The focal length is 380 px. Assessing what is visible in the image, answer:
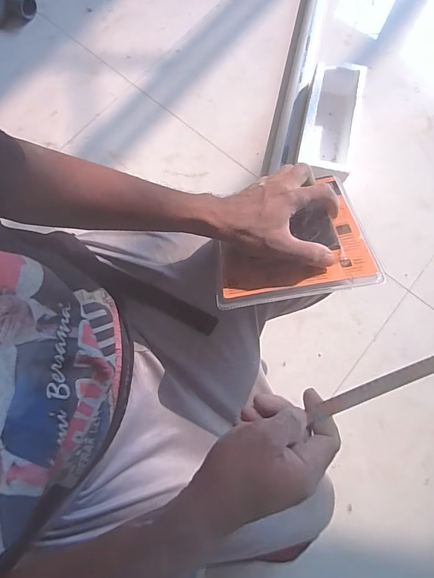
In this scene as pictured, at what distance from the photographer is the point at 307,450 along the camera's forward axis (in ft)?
1.09

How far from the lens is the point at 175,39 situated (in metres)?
0.92

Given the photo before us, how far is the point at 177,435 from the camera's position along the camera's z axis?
50.6 centimetres

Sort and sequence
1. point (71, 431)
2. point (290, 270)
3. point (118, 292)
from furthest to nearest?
point (118, 292) > point (290, 270) > point (71, 431)

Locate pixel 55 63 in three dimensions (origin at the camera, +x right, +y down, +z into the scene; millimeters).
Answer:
(-435, -608, 924)

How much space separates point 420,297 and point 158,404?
587mm

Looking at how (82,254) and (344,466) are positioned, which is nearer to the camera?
(82,254)

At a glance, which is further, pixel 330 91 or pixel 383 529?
pixel 330 91

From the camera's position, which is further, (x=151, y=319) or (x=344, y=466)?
(x=344, y=466)

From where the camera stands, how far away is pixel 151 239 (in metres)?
0.50

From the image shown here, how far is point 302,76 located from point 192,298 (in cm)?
65.4

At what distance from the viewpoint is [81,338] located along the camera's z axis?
0.33m

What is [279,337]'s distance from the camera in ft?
2.60

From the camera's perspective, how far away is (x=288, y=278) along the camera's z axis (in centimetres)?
41.2

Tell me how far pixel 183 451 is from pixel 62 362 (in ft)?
0.79

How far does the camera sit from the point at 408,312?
0.81 metres

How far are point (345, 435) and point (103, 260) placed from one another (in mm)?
583

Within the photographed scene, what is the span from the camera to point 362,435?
789 mm

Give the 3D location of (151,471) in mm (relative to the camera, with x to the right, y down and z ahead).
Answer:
(-79, 208, 488)

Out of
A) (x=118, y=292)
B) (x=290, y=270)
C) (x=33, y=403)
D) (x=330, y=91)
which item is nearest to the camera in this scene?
(x=33, y=403)

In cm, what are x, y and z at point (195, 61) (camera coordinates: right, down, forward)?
(-5.8, -59.6, 91.4)

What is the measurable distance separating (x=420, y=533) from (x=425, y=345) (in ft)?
1.02

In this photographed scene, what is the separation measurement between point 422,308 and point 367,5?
80.7 centimetres
